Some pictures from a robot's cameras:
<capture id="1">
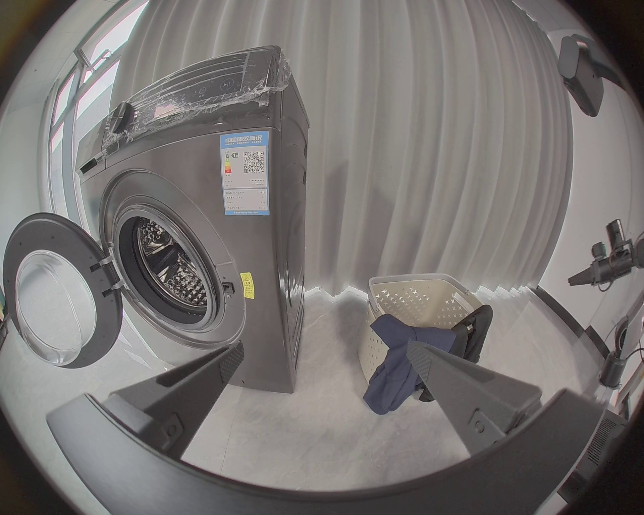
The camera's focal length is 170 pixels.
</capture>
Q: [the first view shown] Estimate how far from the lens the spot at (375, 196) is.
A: About 30.8 in from the camera.
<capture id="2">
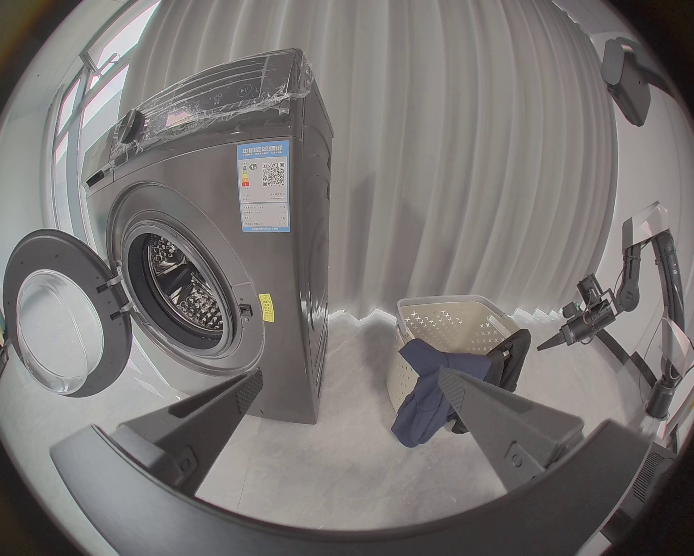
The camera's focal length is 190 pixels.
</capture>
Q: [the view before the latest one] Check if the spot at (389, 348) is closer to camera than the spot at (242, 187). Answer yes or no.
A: no
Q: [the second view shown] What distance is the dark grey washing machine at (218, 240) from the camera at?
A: The dark grey washing machine at (218, 240) sits about 9.2 in away.
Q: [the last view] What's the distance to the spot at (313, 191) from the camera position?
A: Maybe 11.3 in.
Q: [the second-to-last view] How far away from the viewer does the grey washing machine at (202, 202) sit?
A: The grey washing machine at (202, 202) sits about 8.5 in away.
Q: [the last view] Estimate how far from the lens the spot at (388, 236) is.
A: Around 33.3 in.
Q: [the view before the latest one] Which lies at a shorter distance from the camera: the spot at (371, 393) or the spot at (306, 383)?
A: The spot at (371, 393), by the look of it.
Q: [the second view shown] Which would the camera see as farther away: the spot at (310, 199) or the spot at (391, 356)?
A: The spot at (391, 356) is deeper.
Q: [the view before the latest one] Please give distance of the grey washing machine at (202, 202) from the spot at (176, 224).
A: Close to 3.2 in.
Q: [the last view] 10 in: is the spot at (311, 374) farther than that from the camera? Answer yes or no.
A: yes
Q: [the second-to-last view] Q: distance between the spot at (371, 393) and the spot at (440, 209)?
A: I'd say 35.5 in.
